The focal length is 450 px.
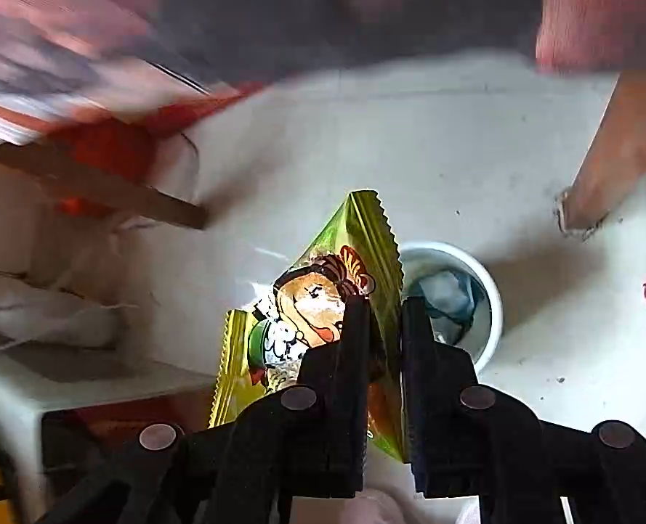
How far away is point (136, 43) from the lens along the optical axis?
0.148 meters

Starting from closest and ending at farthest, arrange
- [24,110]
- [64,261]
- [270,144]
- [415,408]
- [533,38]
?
1. [415,408]
2. [533,38]
3. [24,110]
4. [270,144]
5. [64,261]

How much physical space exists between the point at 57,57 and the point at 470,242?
0.589 m

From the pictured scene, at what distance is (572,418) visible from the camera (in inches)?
21.84

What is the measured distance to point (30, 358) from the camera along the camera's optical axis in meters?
0.636

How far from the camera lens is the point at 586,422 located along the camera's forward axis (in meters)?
0.546

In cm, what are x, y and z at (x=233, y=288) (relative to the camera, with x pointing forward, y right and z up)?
(77.6, -15.7, -4.8)

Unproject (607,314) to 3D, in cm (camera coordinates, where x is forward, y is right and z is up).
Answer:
(55.1, 40.5, -8.9)

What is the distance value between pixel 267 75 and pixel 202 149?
0.711 meters

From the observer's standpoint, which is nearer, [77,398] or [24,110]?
[24,110]

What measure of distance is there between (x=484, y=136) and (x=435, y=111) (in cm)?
9.0

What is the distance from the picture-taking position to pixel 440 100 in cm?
66.9

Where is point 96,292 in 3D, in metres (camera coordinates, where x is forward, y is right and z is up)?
(0.914, -0.508, -0.082)

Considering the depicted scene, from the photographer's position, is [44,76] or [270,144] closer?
[44,76]

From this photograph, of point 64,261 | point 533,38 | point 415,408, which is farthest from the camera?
point 64,261

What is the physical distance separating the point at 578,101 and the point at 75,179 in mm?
765

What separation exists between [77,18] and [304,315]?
0.134 metres

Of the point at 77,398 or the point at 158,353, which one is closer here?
the point at 77,398

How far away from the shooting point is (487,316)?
1.867 ft

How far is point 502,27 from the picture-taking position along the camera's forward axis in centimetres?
12.3

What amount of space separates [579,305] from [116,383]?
0.698 meters

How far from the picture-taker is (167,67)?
6.64 inches

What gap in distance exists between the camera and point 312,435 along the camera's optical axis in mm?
75
